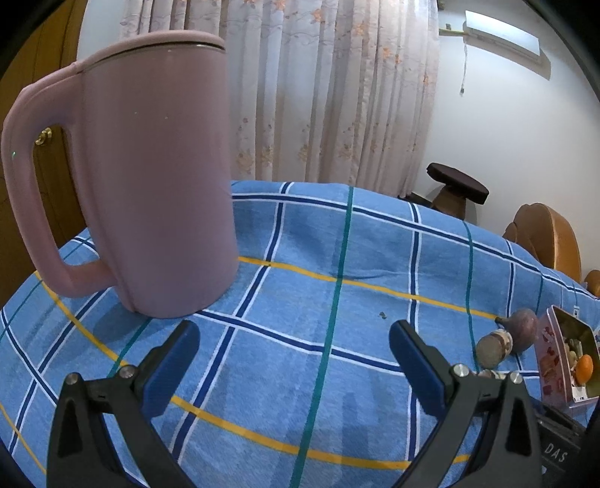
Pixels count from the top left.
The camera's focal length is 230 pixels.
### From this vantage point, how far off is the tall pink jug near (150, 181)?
11.4 centimeters

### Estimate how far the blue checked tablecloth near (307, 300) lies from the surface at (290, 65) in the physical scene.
100.6 centimeters

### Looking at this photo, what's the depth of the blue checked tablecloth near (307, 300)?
20.4 centimeters

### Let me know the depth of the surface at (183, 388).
12.9 centimeters

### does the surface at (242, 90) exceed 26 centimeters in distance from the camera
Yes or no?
yes

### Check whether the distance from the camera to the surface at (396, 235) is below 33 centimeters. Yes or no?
yes

